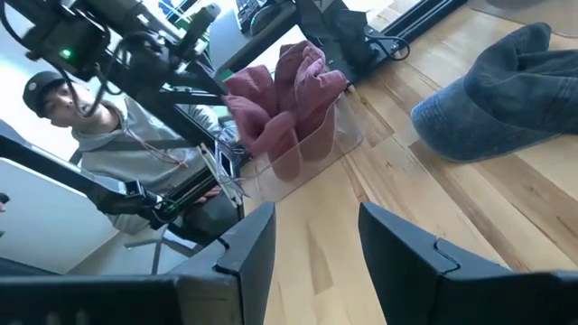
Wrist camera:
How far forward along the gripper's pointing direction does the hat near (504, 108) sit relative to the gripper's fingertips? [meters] 0.238 meters
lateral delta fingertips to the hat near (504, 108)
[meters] right: 0.229 meters
